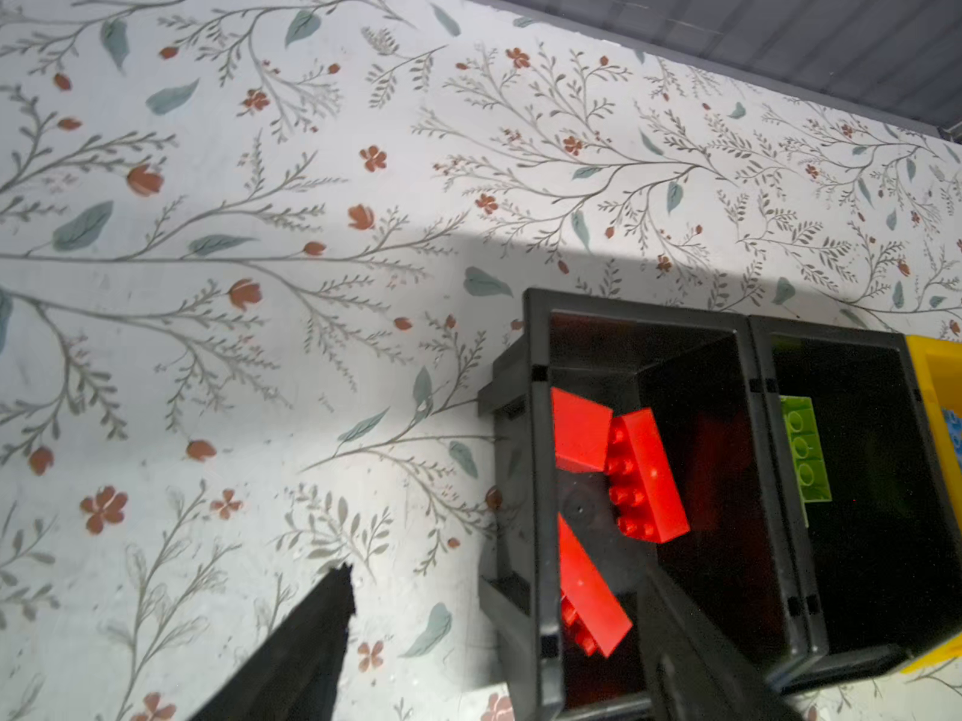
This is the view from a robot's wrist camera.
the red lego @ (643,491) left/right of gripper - Right.
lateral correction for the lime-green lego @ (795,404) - Right.
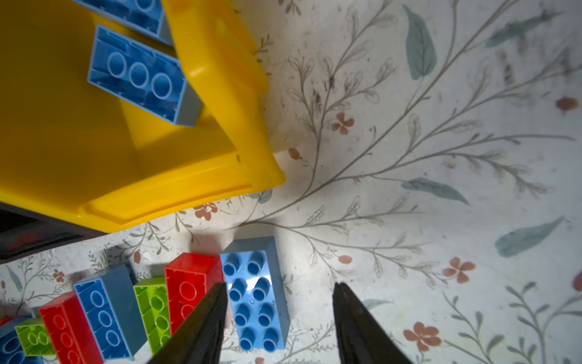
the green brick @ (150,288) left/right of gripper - Left.
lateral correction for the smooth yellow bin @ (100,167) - Left.
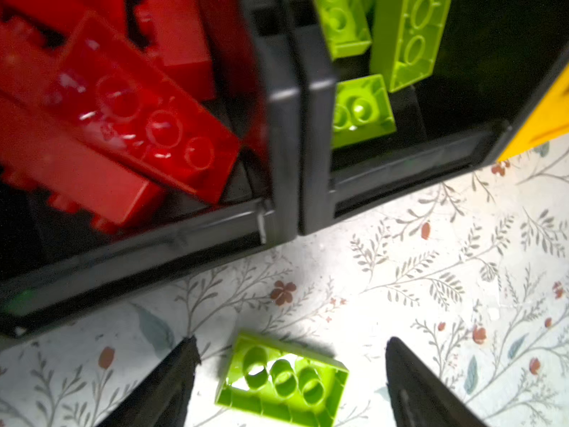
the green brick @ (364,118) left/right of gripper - Right.
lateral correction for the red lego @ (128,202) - Left.
